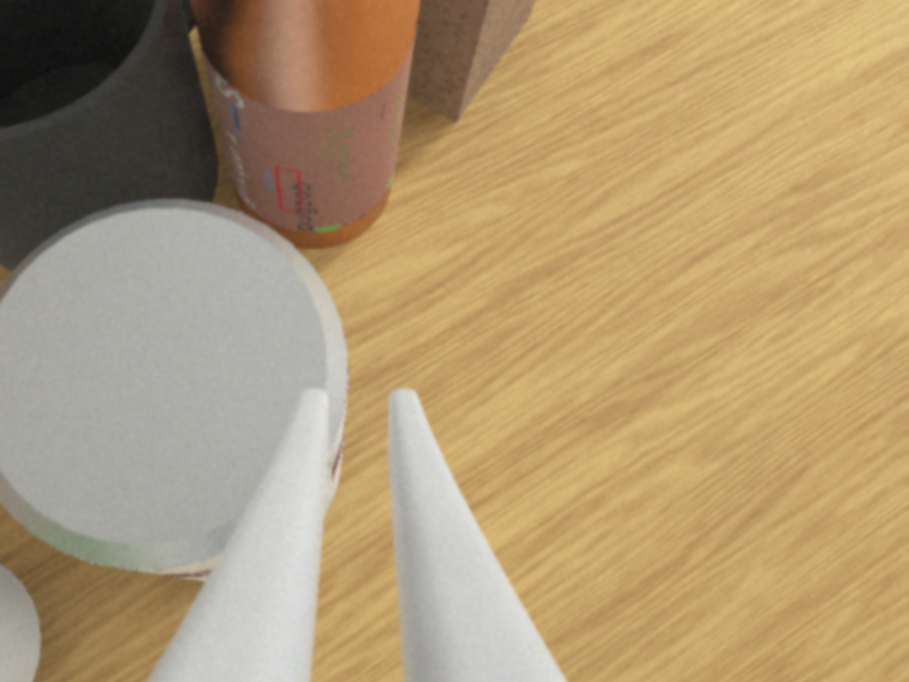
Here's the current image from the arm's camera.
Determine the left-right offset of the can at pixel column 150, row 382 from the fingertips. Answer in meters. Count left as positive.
+0.039
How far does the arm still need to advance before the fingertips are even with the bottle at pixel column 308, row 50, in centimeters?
7.1
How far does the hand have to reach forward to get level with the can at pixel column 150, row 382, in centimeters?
2.2
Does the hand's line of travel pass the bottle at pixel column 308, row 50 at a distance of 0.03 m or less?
No.
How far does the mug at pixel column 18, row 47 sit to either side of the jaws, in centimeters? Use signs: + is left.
+11.5
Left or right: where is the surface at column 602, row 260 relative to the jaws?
right
